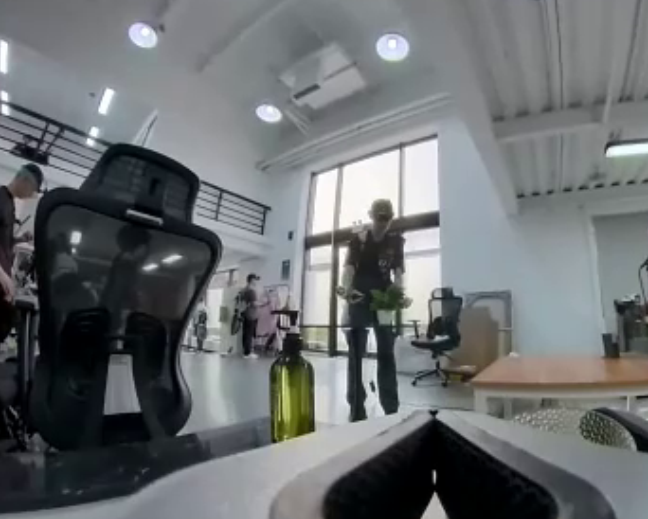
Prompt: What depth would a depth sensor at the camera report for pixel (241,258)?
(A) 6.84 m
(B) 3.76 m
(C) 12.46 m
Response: A

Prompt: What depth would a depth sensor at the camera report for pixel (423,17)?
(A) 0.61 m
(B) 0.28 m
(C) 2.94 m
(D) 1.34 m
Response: D

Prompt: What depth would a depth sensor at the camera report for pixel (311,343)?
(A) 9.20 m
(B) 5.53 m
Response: B

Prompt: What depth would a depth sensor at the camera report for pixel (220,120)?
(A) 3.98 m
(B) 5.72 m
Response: B

